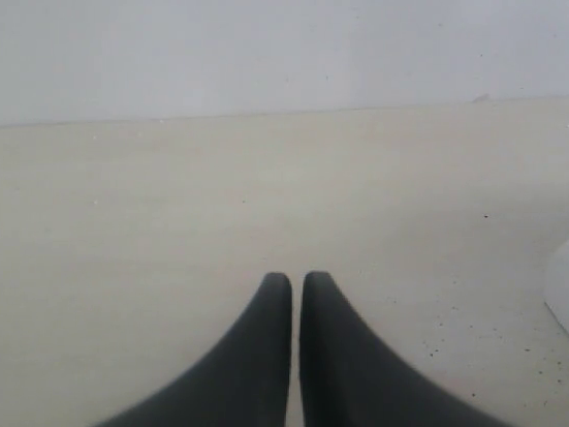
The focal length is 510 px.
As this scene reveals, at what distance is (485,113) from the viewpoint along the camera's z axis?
63.7 centimetres

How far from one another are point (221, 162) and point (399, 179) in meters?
0.191

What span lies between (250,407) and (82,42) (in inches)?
24.52

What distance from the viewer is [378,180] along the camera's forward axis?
508mm

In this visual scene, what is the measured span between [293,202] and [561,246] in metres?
0.226

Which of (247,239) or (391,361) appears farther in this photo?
(247,239)

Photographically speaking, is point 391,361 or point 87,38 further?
point 87,38

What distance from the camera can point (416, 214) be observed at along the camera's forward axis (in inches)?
17.97

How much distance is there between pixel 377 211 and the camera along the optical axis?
0.462 metres

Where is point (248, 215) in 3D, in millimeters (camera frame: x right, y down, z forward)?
(-33, 2, 466)

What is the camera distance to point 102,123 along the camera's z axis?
654 millimetres

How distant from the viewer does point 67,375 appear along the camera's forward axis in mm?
329

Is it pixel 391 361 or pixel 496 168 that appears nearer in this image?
pixel 391 361

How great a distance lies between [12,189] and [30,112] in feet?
0.540

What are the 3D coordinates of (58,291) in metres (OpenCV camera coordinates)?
(-0.170, 0.058, 0.394)

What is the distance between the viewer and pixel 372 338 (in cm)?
8.4

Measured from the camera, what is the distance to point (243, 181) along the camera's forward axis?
51.8 cm

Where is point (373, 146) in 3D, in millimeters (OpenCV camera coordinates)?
(101, -76, 572)

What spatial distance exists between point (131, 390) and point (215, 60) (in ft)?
1.372

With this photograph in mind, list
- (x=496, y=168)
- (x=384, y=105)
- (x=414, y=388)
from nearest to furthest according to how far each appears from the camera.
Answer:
(x=414, y=388), (x=496, y=168), (x=384, y=105)

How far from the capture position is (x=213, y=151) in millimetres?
575

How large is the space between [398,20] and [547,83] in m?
0.226

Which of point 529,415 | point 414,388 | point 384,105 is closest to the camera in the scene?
point 414,388
